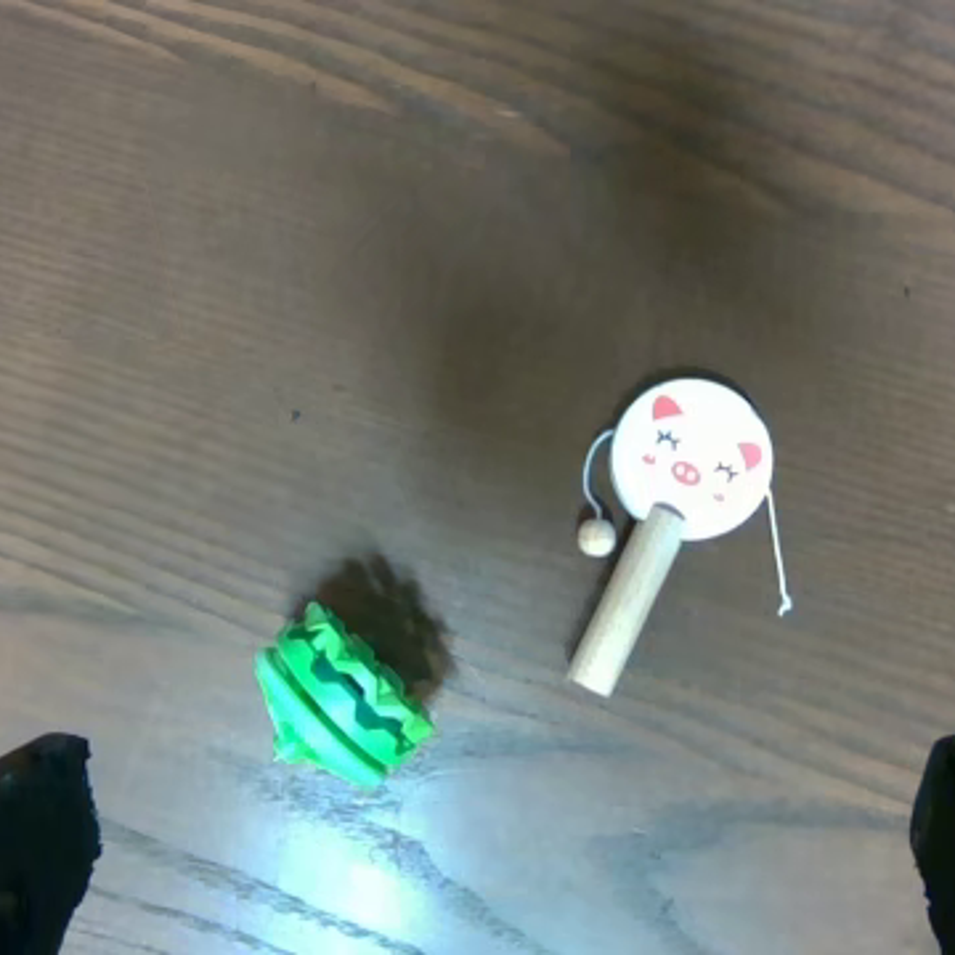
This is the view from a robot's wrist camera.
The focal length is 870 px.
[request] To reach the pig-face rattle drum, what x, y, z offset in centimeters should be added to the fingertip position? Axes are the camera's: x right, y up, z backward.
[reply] (6.2, 4.3, -17.3)
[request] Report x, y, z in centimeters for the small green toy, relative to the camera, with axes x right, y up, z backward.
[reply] (-3.6, -6.5, -22.6)
